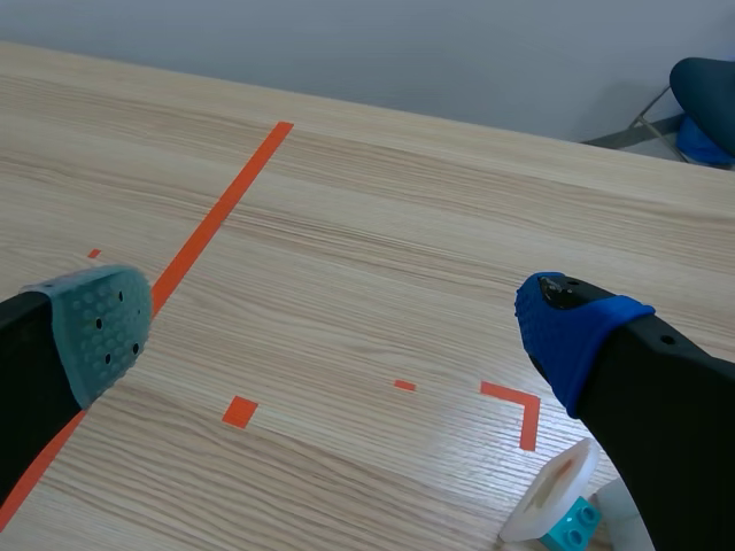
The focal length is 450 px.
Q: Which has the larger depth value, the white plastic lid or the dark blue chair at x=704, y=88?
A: When the white plastic lid and the dark blue chair at x=704, y=88 are compared by camera distance, the farther is the dark blue chair.
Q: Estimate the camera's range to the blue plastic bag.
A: The blue plastic bag is at a depth of 121.0 cm.
